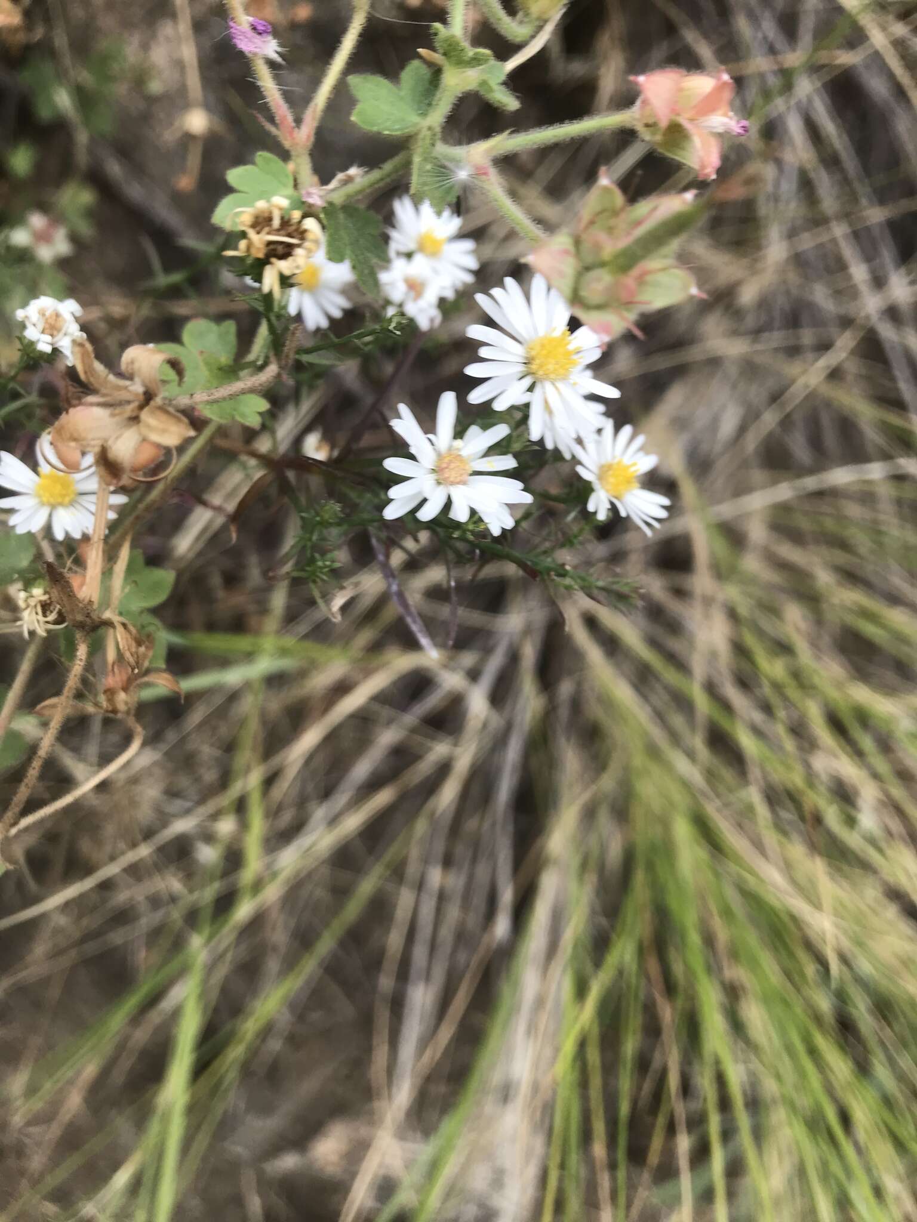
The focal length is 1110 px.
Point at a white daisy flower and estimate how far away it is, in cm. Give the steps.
Position in the image: (538, 362)
Edges: (497, 289), (579, 437)
Size in pixels = √((579 - 497)² + (437 - 289)²) = 169 px
Actual size ≈ 2.1 cm
Distance = focal length × actual size / size in pixels = 1110 × 2.1 / 169 = 13.8 cm
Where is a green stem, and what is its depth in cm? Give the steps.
Position in the image: (553, 133)
Edges: (466, 153), (632, 116)
Size in pixels = √((632 - 466)² + (153 - 116)²) = 170 px
Actual size ≈ 2.0 cm
Distance = focal length × actual size / size in pixels = 1110 × 2.0 / 170 = 13.1 cm
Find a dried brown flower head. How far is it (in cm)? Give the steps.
Position in the image: (120, 416)
Edges: (102, 478), (141, 343)
Size in pixels = √((141 - 102)² + (478 - 343)²) = 141 px
Actual size ≈ 1.6 cm
Distance = focal length × actual size / size in pixels = 1110 × 1.6 / 141 = 12.6 cm
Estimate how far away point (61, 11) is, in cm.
19.3
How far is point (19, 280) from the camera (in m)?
0.19
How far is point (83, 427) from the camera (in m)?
0.13
